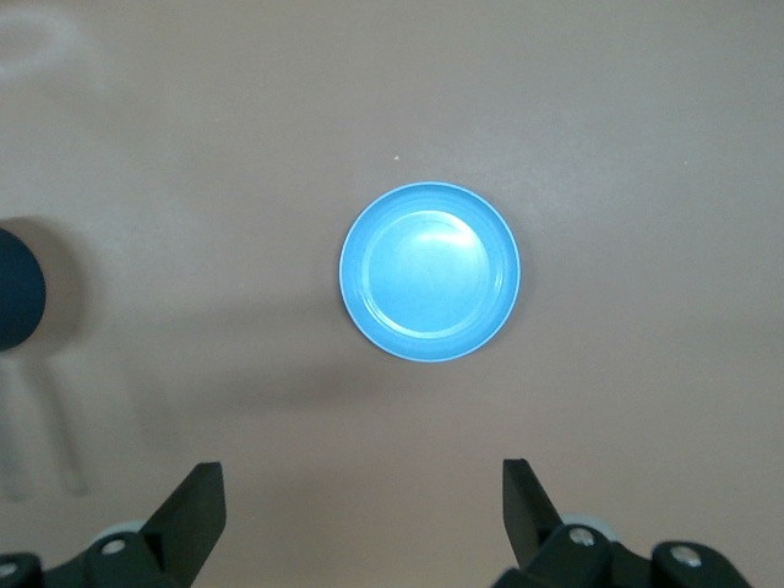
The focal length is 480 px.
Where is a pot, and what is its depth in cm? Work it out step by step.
Location: (18, 295)
Endpoints: (23, 243), (23, 342)
Apparent span = 342 - 243 = 99 px
Actual span ≈ 11.9 cm
Distance from the camera = focal length * actual span / apparent span = 480 * 11.9 / 99 = 57.7 cm
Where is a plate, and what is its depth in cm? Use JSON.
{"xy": [430, 270], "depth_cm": 53.3}
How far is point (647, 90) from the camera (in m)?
0.50
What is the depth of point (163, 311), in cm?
56.6
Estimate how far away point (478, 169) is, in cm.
52.5
